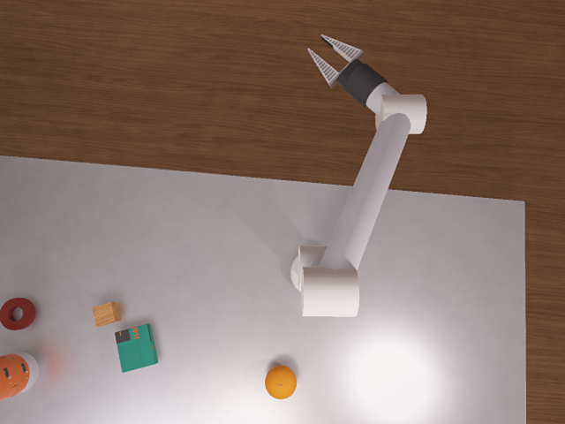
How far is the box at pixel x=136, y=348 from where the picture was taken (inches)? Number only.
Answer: 41.0
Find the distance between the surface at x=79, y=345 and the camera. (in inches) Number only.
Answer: 42.1
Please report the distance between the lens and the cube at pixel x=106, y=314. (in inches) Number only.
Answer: 41.0
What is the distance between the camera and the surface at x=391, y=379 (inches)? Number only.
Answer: 42.1
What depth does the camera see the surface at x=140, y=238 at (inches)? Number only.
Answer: 43.9
